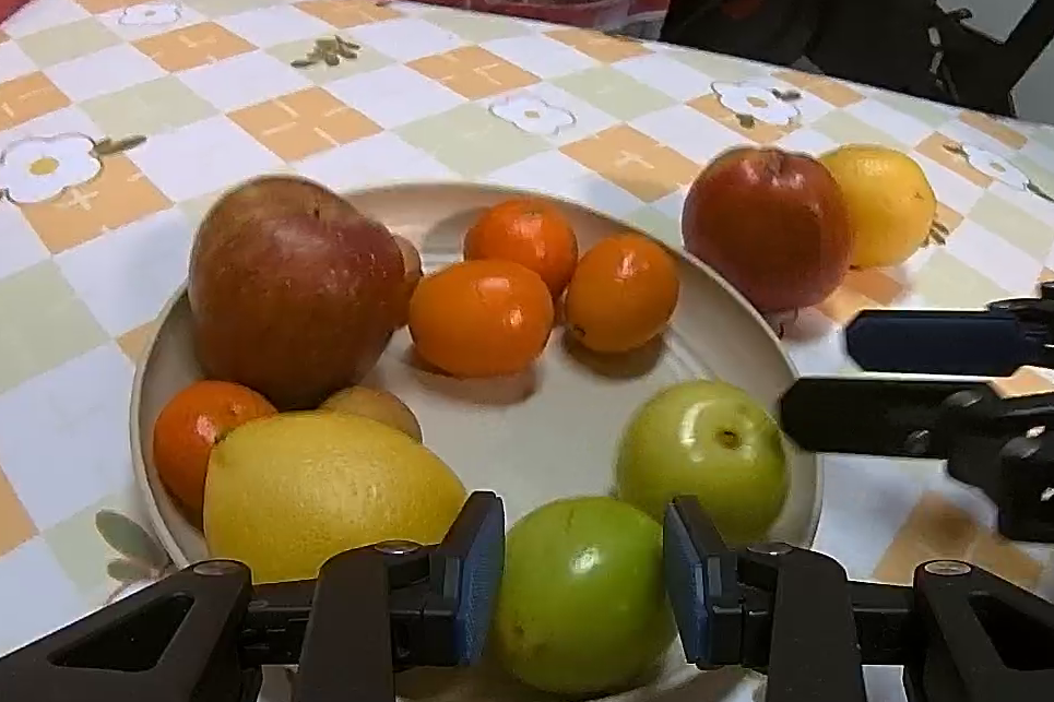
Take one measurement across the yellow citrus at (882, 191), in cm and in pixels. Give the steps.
Physical span ≈ 5.4 cm
Opposite edges: (870, 144), (902, 264)
Span in the image = √((902 - 870)² + (264 - 144)²) = 124 px
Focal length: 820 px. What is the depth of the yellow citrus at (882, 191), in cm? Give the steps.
Distance = focal length × physical span / span in the image = 820 × 5.4 / 124 = 35.7 cm
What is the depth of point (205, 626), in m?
0.080
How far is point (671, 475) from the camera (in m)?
0.194
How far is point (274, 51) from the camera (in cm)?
40.7
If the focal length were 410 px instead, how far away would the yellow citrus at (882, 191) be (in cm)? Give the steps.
Distance = focal length × physical span / span in the image = 410 × 5.4 / 124 = 17.9 cm
